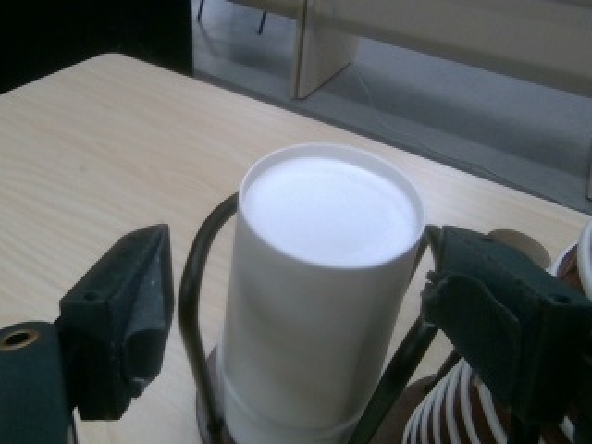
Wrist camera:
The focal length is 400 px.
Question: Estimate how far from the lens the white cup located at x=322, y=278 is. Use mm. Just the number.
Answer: 112

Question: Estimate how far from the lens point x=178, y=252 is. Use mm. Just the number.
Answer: 300

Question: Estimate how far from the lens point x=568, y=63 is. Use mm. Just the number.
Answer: 1214

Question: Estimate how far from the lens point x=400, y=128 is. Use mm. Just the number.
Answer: 1589

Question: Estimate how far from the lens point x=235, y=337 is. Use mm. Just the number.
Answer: 147

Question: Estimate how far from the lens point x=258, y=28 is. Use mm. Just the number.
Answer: 2174

